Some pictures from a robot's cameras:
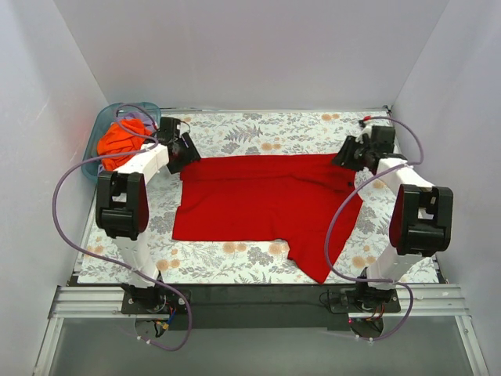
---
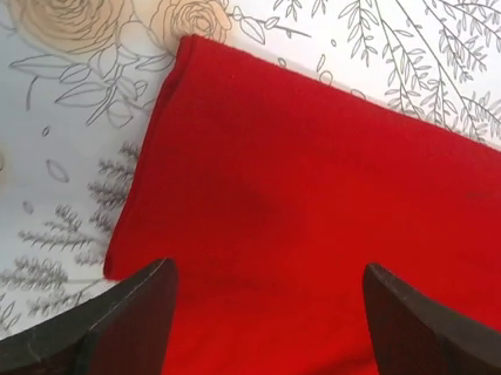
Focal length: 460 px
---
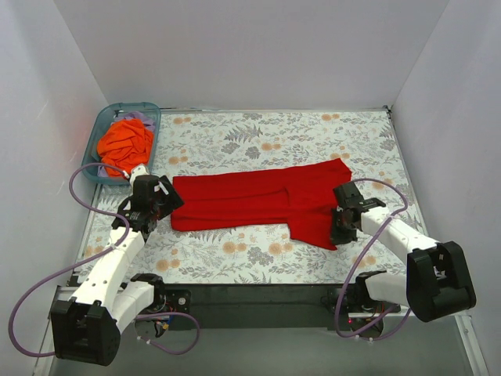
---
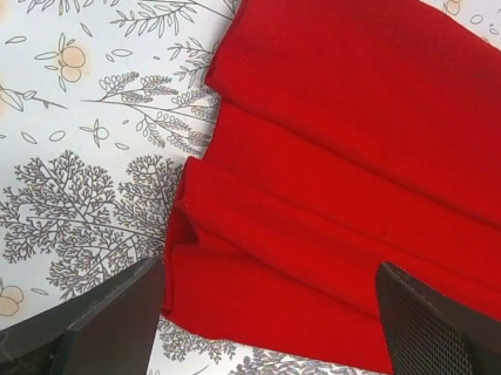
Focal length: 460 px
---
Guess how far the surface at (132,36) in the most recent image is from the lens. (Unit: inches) 8.9 inches
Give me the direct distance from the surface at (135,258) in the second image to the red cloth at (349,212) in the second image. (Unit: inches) 3.7 inches
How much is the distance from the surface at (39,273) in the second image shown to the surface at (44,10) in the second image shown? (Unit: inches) 3.8 inches
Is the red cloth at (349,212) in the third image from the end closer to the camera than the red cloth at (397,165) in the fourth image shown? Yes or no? yes
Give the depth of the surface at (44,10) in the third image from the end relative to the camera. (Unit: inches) 6.2 inches
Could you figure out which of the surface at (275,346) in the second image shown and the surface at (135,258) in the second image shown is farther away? the surface at (275,346) in the second image shown
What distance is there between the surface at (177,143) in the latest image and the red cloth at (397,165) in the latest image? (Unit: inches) 5.0 inches
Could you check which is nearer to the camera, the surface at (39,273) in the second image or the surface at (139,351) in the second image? the surface at (139,351) in the second image
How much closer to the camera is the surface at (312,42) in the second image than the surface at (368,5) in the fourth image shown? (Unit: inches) 2.7 inches
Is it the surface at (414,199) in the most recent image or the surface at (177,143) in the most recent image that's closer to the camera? the surface at (177,143) in the most recent image
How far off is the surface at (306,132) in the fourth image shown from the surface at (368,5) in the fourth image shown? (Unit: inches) 3.0 inches
